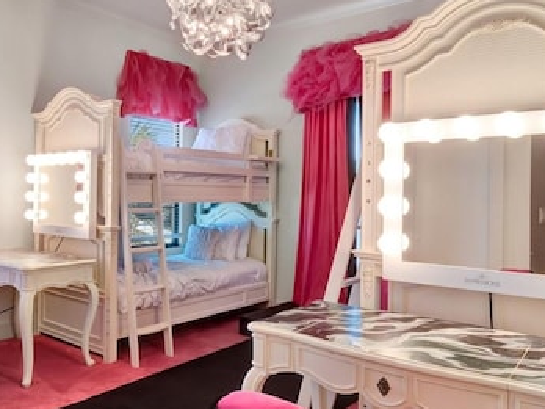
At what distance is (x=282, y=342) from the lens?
6.04 ft

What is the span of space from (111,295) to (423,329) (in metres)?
2.16

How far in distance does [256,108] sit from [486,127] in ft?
10.1

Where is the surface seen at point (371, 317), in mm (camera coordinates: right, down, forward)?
(386, 449, 2068)

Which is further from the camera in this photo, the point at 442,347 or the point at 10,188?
the point at 10,188

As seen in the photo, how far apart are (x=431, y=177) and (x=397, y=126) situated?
0.26 m

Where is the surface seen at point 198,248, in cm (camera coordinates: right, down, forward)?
(-71, 41, 463)

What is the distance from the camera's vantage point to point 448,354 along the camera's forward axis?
165 cm

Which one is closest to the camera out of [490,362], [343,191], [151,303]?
[490,362]

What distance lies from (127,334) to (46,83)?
6.95 feet

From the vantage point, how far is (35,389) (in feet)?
9.25

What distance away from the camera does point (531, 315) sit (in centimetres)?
196

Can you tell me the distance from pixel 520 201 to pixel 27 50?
353cm

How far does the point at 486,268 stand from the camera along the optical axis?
2002 mm

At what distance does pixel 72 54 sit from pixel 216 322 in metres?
2.66

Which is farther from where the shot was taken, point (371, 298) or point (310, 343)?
point (371, 298)

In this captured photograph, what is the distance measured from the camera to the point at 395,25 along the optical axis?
406 centimetres

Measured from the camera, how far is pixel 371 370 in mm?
1655

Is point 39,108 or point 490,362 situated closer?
point 490,362

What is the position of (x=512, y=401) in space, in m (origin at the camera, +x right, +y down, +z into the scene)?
(0.65, 0.54, 1.47)

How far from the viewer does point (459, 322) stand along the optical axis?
6.86 feet

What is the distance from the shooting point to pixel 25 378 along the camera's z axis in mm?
2853

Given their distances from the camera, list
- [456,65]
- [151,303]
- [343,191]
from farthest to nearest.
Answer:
[343,191] → [151,303] → [456,65]
